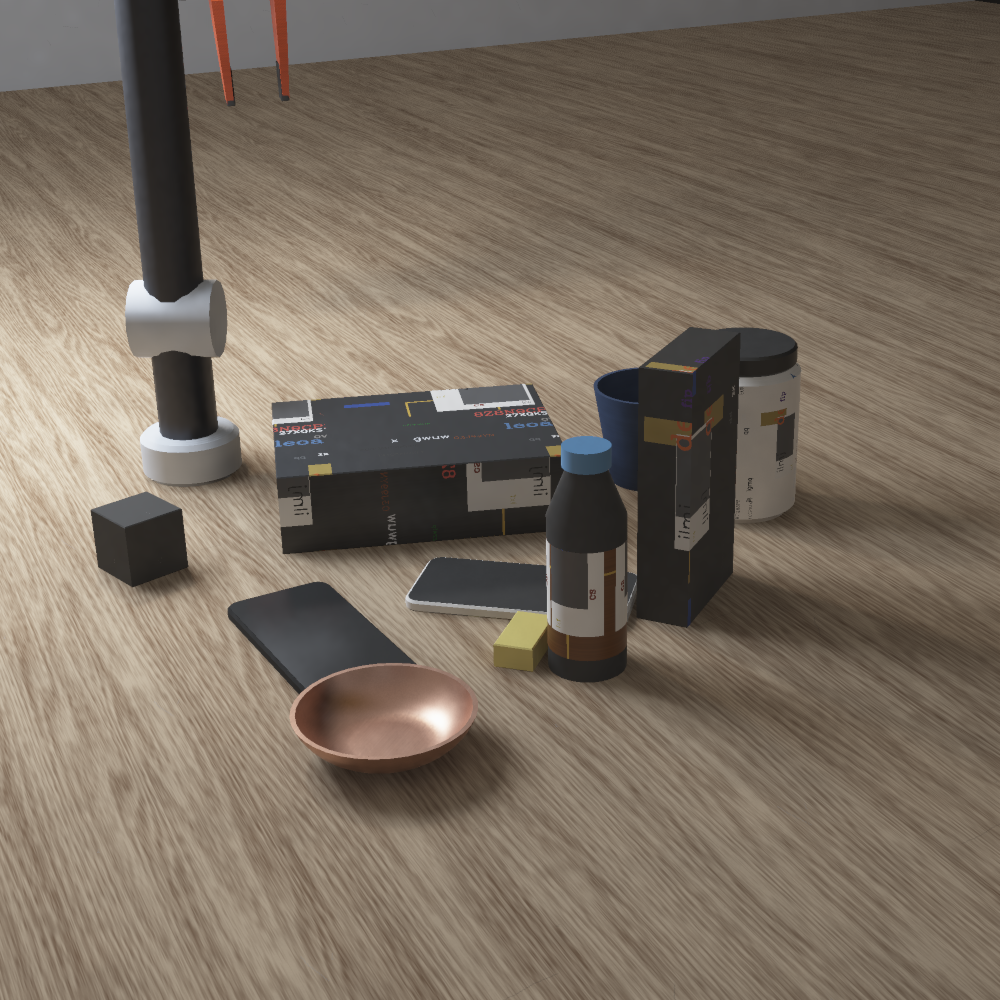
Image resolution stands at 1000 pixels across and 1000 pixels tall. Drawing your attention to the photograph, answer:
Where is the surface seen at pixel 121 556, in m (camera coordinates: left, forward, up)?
(0.264, 1.151, -0.039)

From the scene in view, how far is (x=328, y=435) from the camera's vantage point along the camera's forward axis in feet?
4.098

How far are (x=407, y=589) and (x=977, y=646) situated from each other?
1.247 feet

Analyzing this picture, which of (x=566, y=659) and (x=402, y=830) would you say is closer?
(x=402, y=830)

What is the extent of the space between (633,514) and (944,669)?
0.303 metres

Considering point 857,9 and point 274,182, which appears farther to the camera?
point 857,9

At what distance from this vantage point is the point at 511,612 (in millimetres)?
1090

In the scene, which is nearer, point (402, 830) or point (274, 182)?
point (402, 830)

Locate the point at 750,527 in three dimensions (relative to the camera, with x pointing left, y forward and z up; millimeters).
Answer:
(-186, 1221, -20)

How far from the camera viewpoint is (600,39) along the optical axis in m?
3.632

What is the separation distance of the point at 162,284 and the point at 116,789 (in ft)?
1.584

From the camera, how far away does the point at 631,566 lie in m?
1.165

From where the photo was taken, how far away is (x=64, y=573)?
117.8 centimetres

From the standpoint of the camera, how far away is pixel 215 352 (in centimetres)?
129.1

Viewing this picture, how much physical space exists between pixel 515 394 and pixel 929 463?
0.338 meters

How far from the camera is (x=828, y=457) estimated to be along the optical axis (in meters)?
1.344

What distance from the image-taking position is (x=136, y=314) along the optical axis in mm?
1274
